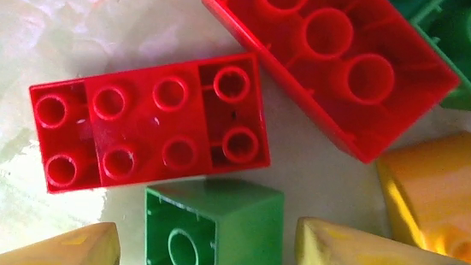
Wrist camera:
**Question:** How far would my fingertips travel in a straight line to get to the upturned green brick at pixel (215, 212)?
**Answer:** 0.4 in away.

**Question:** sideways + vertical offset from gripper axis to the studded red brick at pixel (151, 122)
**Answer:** To center the studded red brick at pixel (151, 122) on the tool axis, the gripper moves 0.6 in left and 1.2 in up.

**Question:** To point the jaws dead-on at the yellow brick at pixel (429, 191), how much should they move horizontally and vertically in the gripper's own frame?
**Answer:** Needs 2.5 in right and 0.4 in up to point at the yellow brick at pixel (429, 191).

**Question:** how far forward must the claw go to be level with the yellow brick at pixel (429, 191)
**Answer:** About 0.2 in, forward only.

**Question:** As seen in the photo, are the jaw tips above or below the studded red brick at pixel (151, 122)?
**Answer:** In the photo, the jaw tips are below the studded red brick at pixel (151, 122).

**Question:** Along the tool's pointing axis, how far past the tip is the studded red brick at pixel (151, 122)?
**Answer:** 0.4 in ahead.

